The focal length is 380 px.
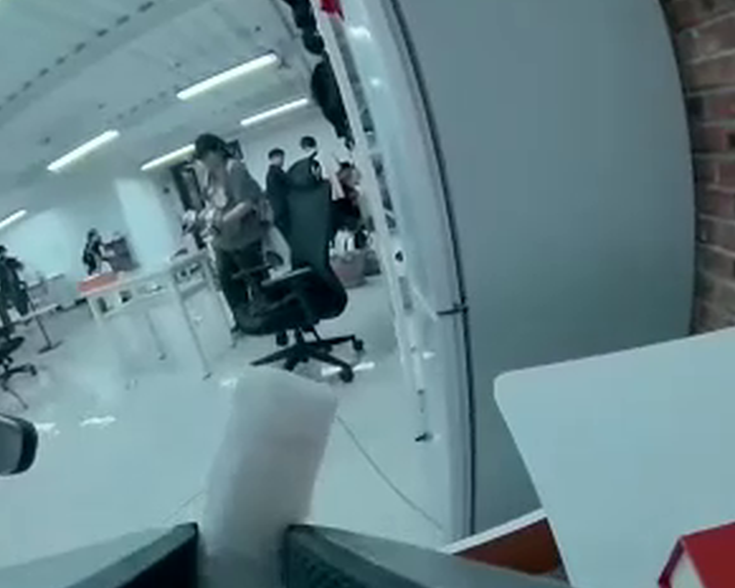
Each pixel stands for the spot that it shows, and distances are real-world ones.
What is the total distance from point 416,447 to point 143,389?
1910mm

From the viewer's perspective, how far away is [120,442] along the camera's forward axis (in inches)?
64.63

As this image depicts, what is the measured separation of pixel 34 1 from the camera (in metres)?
1.678

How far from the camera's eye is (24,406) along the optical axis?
2.156m

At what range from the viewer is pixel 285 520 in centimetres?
10.1

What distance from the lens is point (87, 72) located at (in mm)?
2720

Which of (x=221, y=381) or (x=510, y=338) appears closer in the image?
(x=510, y=338)

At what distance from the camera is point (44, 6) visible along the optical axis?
179.1 cm

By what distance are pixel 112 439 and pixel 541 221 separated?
2132 mm

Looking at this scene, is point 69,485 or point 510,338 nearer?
point 510,338

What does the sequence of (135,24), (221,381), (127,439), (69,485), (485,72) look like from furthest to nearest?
(135,24) > (221,381) > (127,439) > (69,485) > (485,72)

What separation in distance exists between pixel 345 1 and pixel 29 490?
7.592ft

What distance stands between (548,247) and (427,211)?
23.2cm

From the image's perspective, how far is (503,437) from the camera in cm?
82.2

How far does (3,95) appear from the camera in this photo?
242.4 cm

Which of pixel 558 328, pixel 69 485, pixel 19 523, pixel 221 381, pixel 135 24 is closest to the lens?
pixel 558 328

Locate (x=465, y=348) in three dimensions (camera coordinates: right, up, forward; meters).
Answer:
(0.189, -0.102, 0.761)

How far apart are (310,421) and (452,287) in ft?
2.092

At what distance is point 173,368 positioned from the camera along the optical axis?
253.2 centimetres

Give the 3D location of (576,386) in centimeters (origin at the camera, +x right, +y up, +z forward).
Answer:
(19.6, -7.9, 35.2)

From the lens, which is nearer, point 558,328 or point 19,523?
point 558,328

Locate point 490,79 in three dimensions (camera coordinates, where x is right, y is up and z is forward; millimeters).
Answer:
(219, 352, 631)

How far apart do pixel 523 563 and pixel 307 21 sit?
1798 mm
